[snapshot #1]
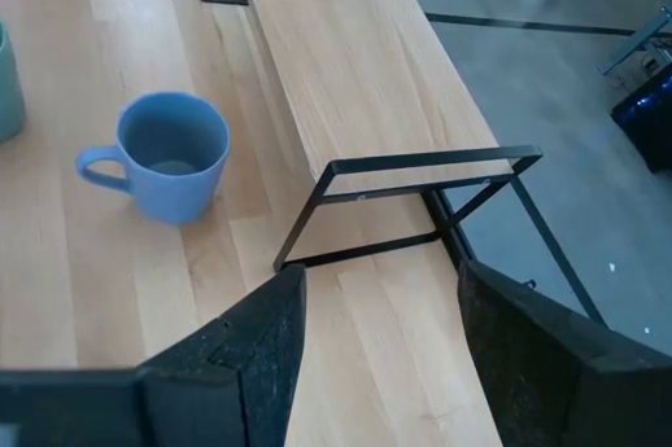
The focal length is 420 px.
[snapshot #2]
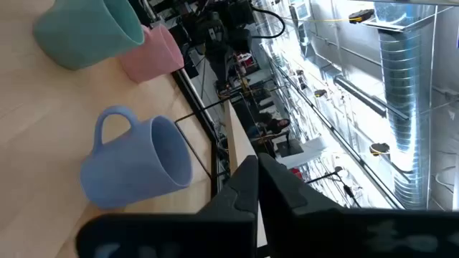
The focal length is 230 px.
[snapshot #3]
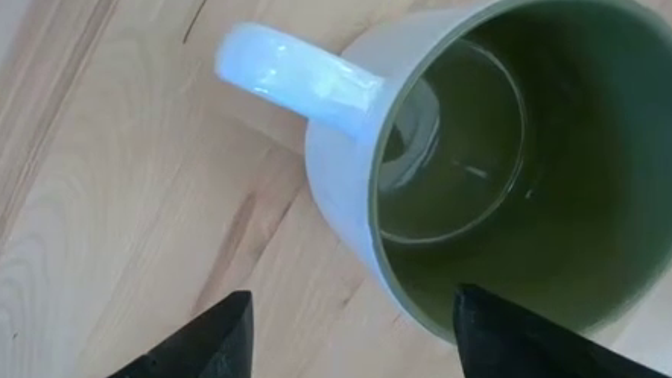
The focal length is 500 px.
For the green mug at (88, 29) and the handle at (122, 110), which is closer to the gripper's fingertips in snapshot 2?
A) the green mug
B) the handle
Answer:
B) the handle
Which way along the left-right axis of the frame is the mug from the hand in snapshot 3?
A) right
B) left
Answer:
A) right
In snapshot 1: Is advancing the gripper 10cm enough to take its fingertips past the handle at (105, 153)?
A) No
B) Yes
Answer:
A) No
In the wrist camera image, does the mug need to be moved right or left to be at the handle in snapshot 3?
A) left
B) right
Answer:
A) left
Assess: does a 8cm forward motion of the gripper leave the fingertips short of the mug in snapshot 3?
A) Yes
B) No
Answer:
A) Yes
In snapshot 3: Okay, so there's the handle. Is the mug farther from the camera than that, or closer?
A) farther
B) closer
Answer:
A) farther
